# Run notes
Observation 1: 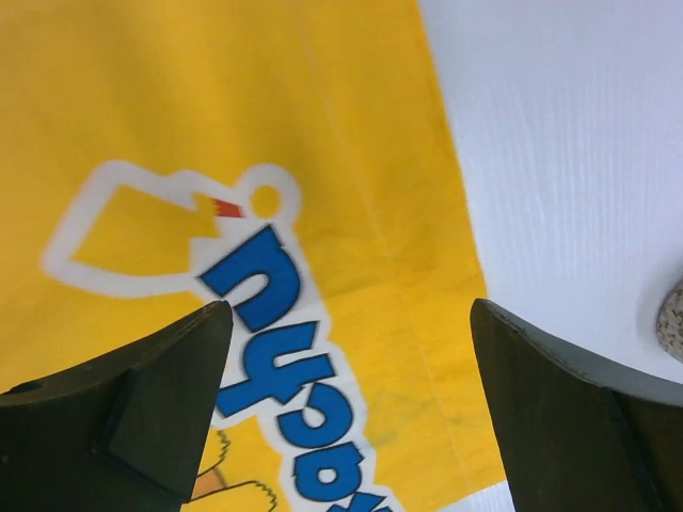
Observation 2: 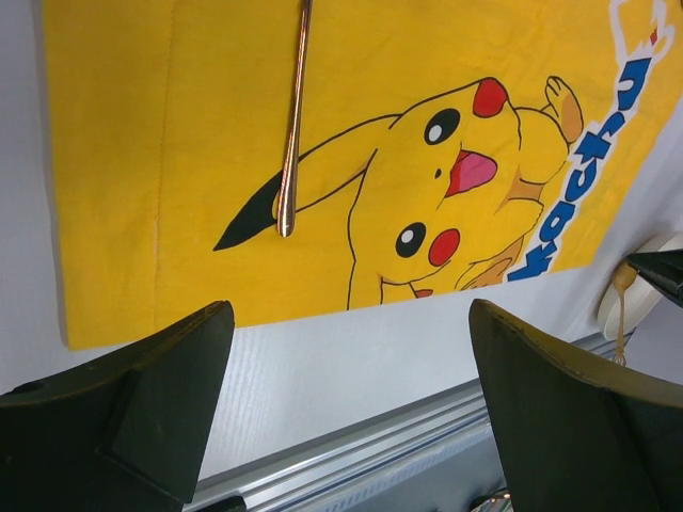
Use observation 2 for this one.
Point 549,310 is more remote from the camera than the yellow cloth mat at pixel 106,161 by 14.4 in.
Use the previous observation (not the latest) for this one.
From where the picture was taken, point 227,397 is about 8.7 in away.
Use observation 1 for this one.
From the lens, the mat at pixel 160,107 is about 6.7 in away.
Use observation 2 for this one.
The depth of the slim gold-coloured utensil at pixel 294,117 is 8.6 in.
